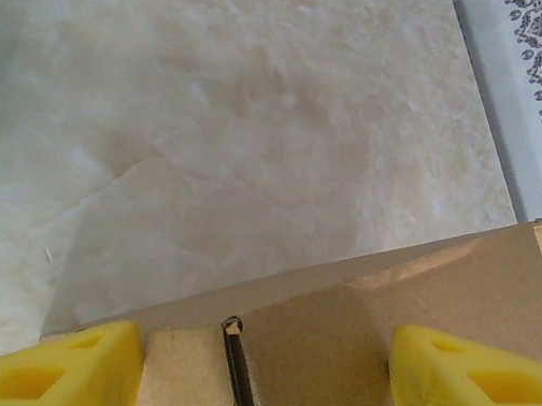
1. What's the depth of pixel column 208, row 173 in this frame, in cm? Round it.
26 cm
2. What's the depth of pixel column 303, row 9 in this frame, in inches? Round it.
14 in
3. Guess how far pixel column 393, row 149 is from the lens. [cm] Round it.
39 cm
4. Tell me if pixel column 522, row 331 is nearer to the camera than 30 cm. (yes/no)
Yes
